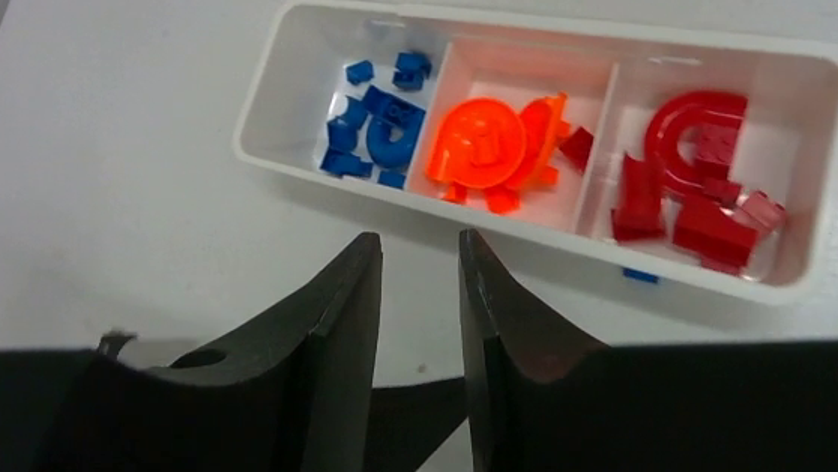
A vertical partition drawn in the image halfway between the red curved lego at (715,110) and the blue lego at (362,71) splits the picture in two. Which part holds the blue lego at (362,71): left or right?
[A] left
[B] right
A
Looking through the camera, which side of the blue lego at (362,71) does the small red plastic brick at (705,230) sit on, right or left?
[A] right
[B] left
A
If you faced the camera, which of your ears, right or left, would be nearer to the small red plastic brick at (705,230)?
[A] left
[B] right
A
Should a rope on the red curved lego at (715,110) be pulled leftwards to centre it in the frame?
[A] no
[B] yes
B
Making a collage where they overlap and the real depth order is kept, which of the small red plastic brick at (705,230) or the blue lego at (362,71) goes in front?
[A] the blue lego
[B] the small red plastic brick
B
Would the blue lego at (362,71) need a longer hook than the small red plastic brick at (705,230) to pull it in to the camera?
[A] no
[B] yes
B
